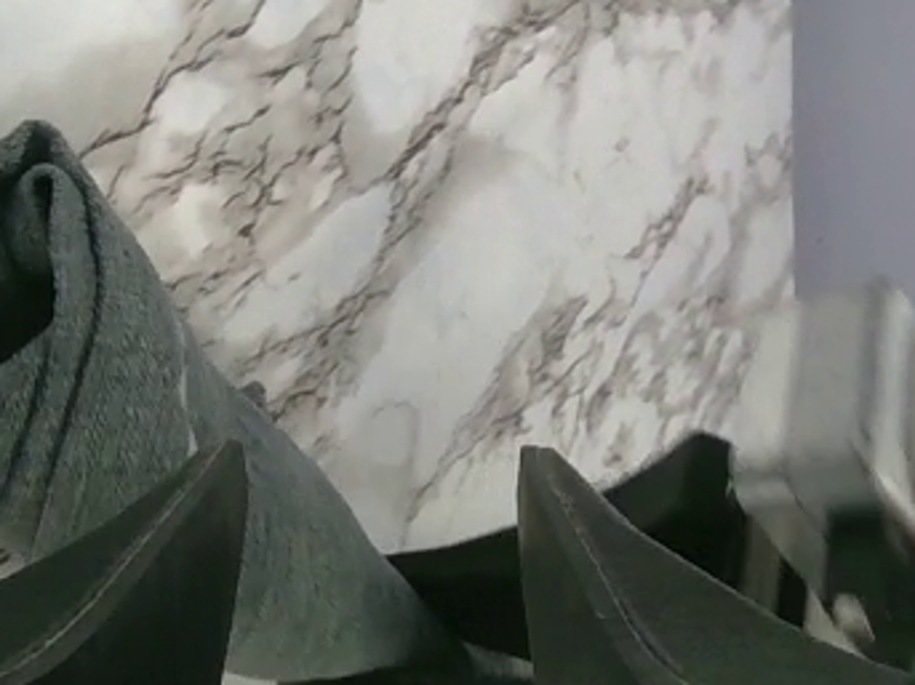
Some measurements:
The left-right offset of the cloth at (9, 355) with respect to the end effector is 6.8 centimeters left.
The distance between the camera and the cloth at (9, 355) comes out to 18.7 centimeters.
